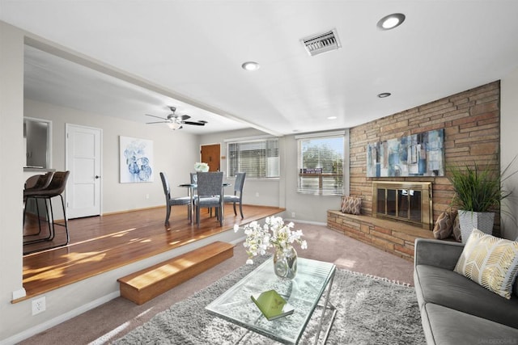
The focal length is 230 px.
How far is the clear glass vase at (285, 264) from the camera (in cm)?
174.7
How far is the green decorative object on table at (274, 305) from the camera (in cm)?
139.7
